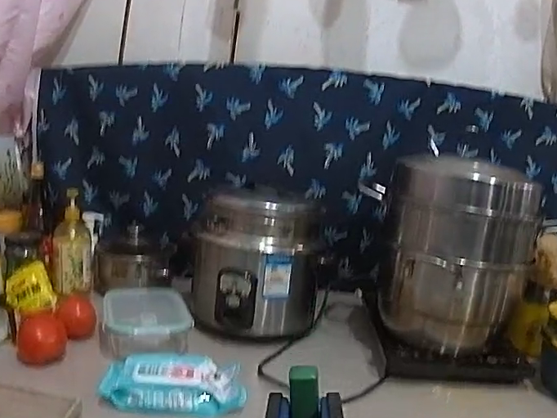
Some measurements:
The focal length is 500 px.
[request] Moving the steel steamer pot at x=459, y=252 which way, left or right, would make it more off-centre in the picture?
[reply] right
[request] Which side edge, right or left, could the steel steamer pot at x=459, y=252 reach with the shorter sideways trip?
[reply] right
